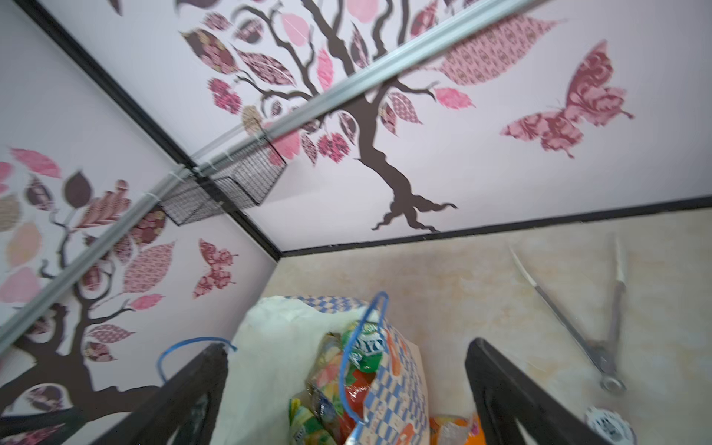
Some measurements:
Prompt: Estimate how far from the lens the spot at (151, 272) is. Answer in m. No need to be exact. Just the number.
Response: 0.69

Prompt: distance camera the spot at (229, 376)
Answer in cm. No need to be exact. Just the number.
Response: 36

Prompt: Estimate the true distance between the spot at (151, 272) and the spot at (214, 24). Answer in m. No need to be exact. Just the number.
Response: 0.61

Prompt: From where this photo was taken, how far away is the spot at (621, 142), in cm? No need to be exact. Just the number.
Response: 44

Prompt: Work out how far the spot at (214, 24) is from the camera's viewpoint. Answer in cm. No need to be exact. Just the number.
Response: 50

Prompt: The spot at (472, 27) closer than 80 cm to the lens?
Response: Yes.

